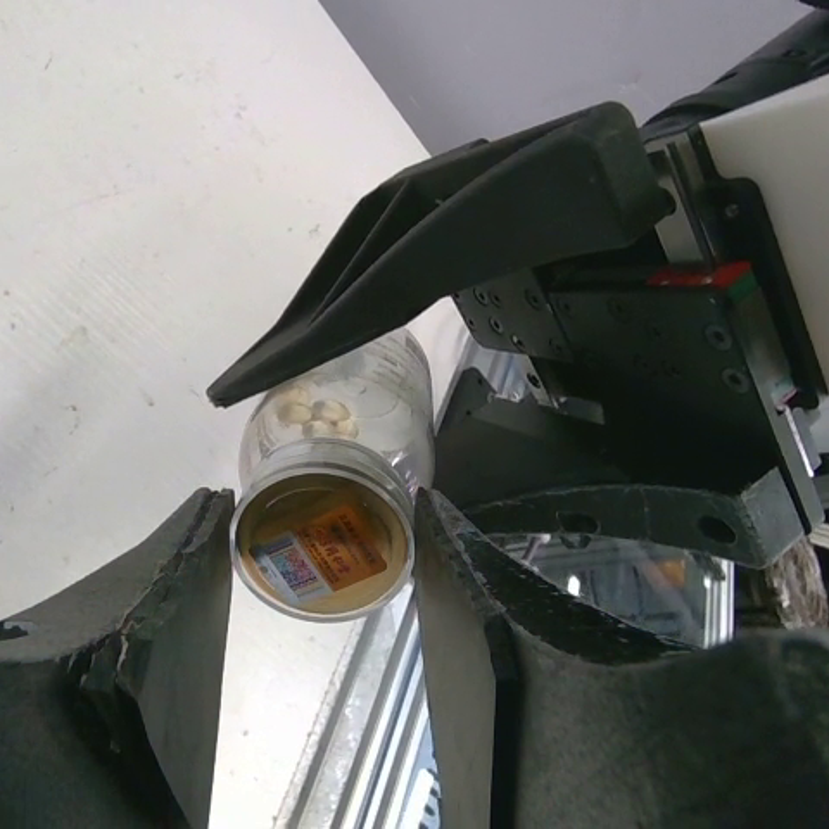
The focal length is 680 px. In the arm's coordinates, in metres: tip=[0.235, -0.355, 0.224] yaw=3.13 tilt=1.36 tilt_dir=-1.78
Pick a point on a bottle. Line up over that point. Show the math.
Bottle: pixel (337, 456)
Where the gripper would land: (11, 602)
Offset right in the picture ≈ -0.006 m (as if seen from straight overhead; perspective puts the point's pixel right of the landing spot)
Offset up in the picture ≈ 0.007 m
Picture right, in the arm's axes = (cos(yaw), sin(yaw)) = (cos(3.13), sin(3.13)) = (-1.000, 0.012)
Picture up, in the arm's axes = (-sin(yaw), cos(yaw)) = (-0.012, -1.000)
Move = offset right × picture right + offset up × picture up = -0.006 × (-1.000, 0.012) + 0.007 × (-0.012, -1.000) = (0.006, -0.007) m
New position = tip + move = (0.235, -0.355) + (0.006, -0.007) = (0.241, -0.362) m
Length of the move = √(0.006² + (-0.007)²) = 0.009 m
Lined up already (within 0.02 m)? 0.009 < 0.02, so yes
